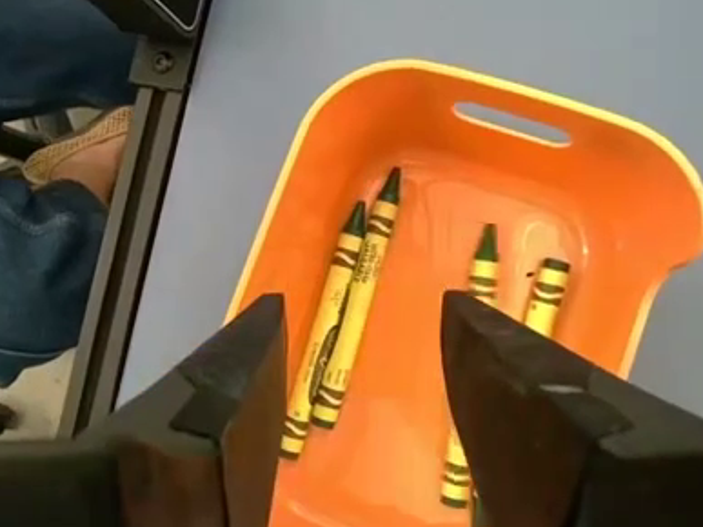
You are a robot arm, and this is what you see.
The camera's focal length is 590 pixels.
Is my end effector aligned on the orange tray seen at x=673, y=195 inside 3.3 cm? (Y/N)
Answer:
N
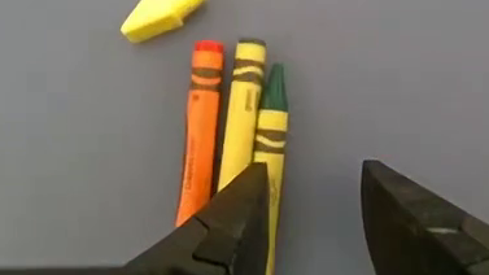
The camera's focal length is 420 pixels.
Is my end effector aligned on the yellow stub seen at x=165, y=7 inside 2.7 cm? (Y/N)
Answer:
N
